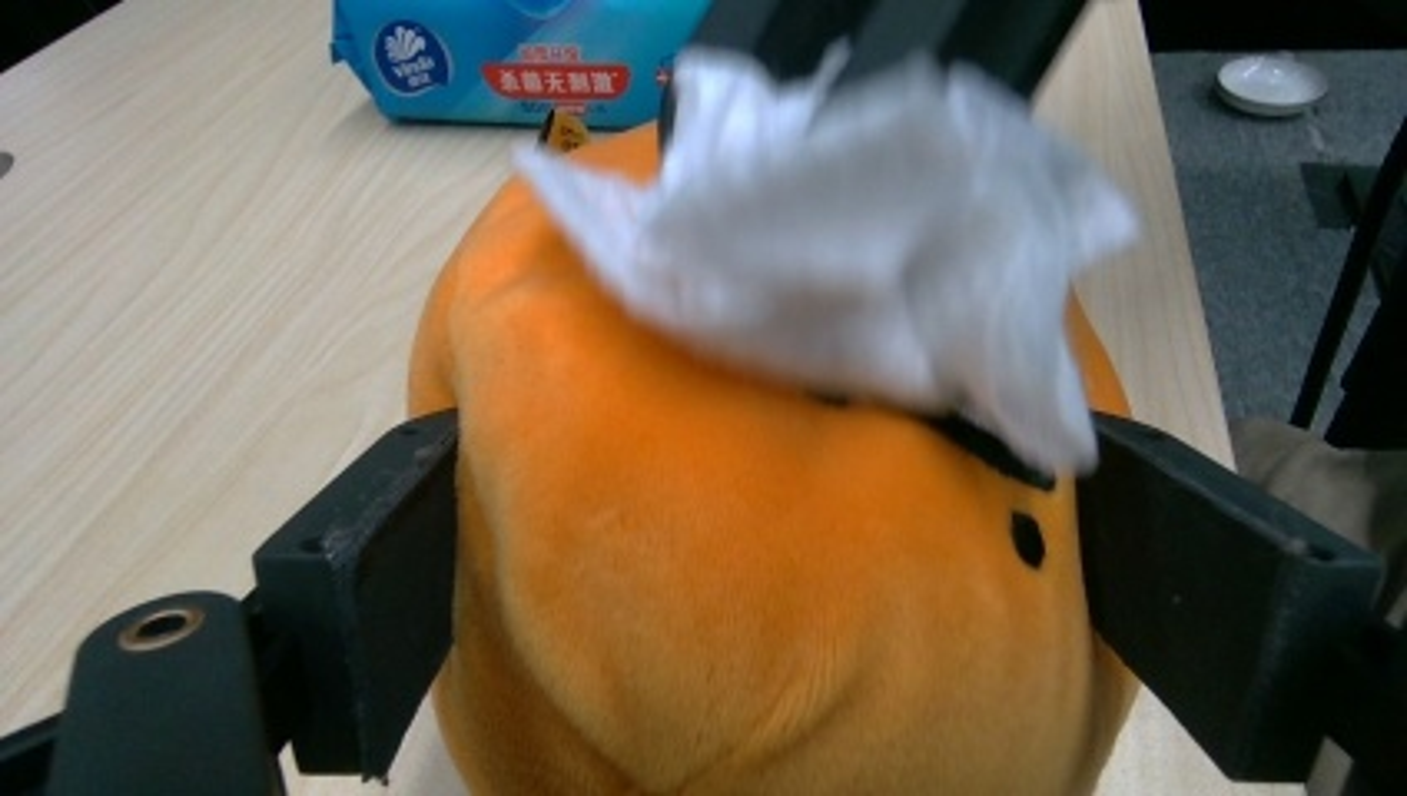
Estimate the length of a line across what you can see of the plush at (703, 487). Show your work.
Actual span ≈ 6.8 cm
Edges: (459, 487), (1070, 487)
Span in pixels = 1070 - 459 = 611 px
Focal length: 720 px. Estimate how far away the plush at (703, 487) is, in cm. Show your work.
Depth = focal length × actual span / span in pixels = 720 × 6.8 / 611 = 8.0 cm
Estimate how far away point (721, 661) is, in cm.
7.1
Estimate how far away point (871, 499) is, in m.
0.080
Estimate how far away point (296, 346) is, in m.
0.235
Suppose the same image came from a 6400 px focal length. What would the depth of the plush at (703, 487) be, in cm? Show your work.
Depth = focal length × actual span / span in pixels = 6400 × 6.8 / 611 = 71.2 cm
